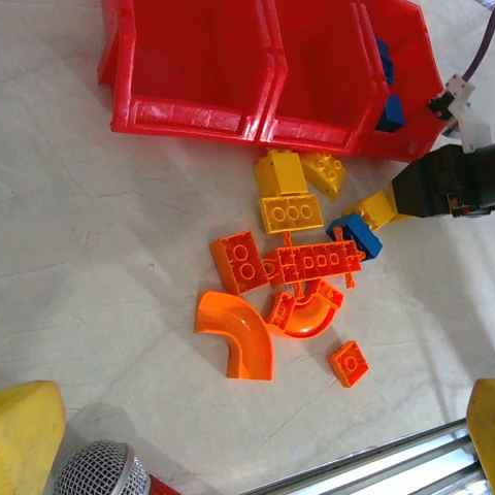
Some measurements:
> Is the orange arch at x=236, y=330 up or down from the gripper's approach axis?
down
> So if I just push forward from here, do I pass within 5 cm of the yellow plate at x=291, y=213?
no
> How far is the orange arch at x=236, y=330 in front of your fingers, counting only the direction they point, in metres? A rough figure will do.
around 0.19 m
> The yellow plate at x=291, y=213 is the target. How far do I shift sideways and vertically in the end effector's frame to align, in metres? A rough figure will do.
right 0.03 m, down 0.06 m
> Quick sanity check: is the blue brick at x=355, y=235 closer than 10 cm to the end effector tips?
no
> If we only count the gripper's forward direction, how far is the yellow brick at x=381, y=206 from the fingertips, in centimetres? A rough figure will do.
around 33 cm
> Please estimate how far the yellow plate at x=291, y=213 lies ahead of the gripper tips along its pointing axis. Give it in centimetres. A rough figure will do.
around 28 cm
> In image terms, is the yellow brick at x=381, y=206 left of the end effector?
no
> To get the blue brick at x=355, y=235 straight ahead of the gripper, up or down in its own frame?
down
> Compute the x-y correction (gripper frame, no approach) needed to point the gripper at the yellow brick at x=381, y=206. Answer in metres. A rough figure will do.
right 0.13 m, down 0.07 m
